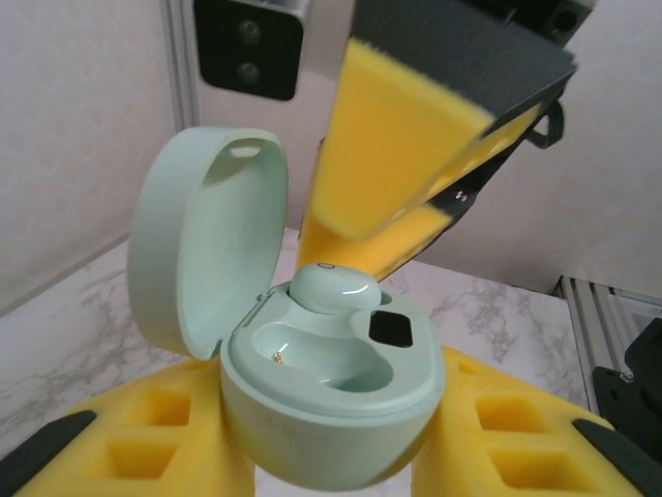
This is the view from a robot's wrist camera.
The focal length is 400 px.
the case at [333, 399] range from camera (inches) ... 2.2
the surface at [547, 246] camera depth (inches) ... 26.3
lens-to-surface at [264, 376] distance (inches) ... 2.4
the surface at [43, 49] distance to camera (inches) ... 19.9
range offset the surface at [229, 64] behind the surface at [442, 149] (inches) ... 3.2
the surface at [487, 99] camera distance (inches) ... 3.2
camera depth of the surface at [256, 309] (inches) ... 3.4
